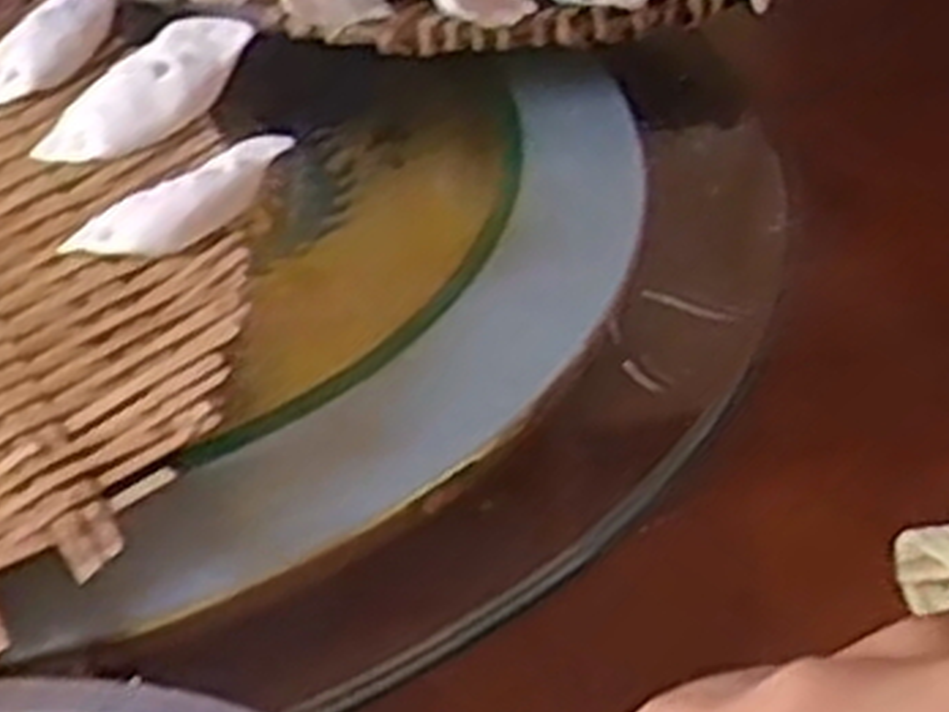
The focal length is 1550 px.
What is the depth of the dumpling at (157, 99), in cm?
56.5
